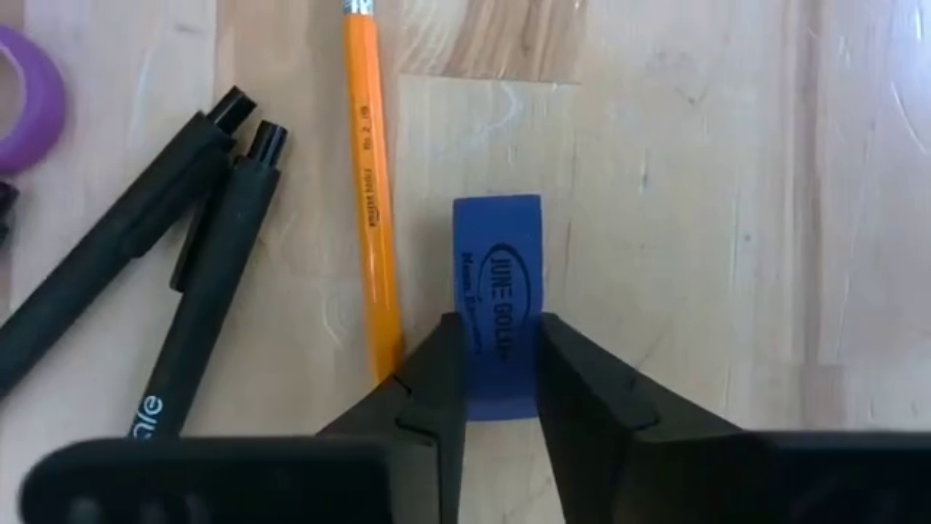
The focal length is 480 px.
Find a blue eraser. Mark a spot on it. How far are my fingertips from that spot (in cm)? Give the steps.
Where the fingertips would meet: pixel (507, 341), depth ≈ 10.9 cm
Blue eraser: pixel (498, 277), depth ≈ 9.9 cm
Ahead = object depth - fingertip depth = 9.9 - 10.9 = -1.0 cm
Right of the fingertips ≈ -0.3 cm
Down from the fingertips ≈ -1.5 cm
Total distance = √(ahead² + right² + down²) = √((-1.0)² + (-0.3)² + (-1.5)²) = 1.8 cm
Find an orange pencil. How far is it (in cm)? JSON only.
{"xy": [371, 191], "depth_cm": 10.2}
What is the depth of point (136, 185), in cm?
9.9
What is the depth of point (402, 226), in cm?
10.7
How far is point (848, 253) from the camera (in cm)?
10.9
